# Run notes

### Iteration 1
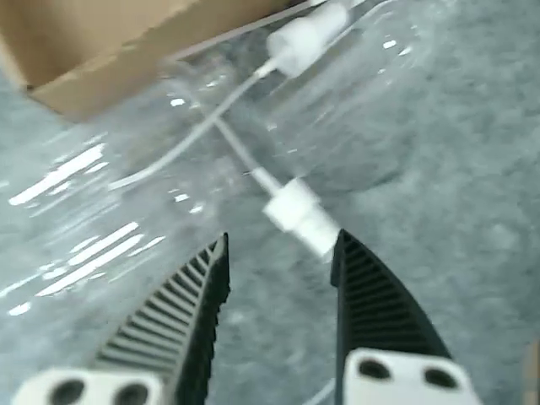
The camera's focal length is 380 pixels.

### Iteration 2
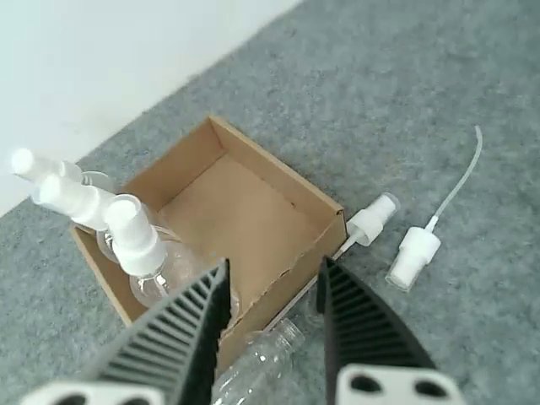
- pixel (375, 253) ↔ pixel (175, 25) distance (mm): 371
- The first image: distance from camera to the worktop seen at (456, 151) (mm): 239
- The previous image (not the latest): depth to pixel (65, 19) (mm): 259
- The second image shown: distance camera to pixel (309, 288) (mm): 304
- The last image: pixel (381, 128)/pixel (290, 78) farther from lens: pixel (290, 78)
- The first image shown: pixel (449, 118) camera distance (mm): 240
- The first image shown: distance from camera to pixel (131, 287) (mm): 237
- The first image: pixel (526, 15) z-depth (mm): 240
